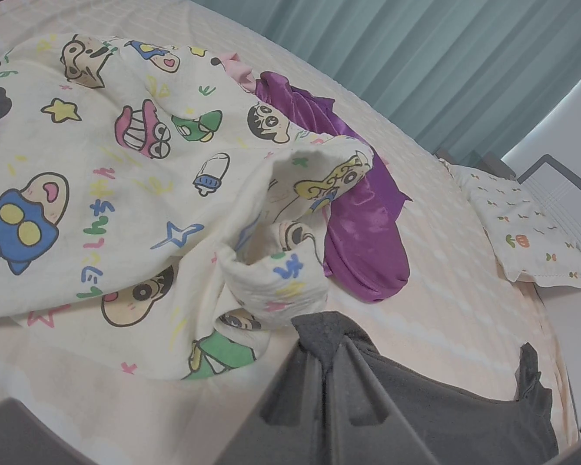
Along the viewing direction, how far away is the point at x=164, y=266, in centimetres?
Maybe 11.1 cm.
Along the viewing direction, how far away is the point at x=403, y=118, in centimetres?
Close to 113.7 cm.
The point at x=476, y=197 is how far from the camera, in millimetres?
Roughly 638 mm from the viewpoint.
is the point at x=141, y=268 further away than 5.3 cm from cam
Yep.
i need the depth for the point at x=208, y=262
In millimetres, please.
It's about 117 mm away.
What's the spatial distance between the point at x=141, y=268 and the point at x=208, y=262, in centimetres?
roughly 3.4 cm
